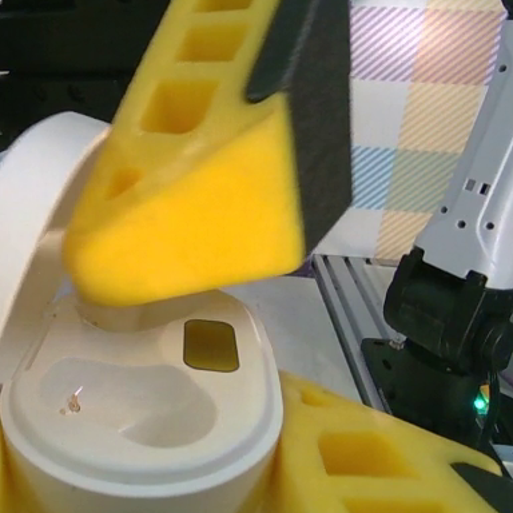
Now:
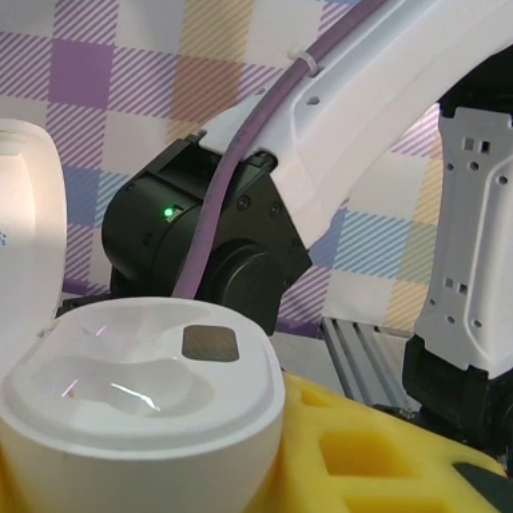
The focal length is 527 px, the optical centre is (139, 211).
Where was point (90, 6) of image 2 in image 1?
out of view
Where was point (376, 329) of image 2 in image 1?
[367, 261]
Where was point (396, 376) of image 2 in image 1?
[382, 305]
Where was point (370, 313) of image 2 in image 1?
[361, 245]
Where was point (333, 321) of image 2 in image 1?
[324, 257]
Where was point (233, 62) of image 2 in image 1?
hidden
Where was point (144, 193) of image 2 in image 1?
moved
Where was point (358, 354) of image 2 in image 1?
[349, 289]
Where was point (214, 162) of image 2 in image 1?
moved
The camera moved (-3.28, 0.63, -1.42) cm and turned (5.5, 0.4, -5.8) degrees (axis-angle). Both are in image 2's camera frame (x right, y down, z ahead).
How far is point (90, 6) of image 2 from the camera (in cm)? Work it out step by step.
In image 1: out of view, so can't triangulate
Estimated depth ≈ 71.0 cm
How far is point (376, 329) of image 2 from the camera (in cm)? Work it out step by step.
In image 1: (367, 261)
Lens distortion: small
Without the rotation = (367, 261) rotated by (-5.5, -0.4, 5.8) degrees = (357, 335)
Shift in x = 357 − 376 = -19 px
Pixels from centre = 357 − 139 = 218 px
Depth = (focal length × move right − pixels from centre × move ahead) ÷ shift = (527 × (-3.28) − 218 × (-1.42)) ÷ (-19) = (-1728.56 − (-309.56)) ÷ (-19) = -1419 ÷ (-19) = 74.7 cm
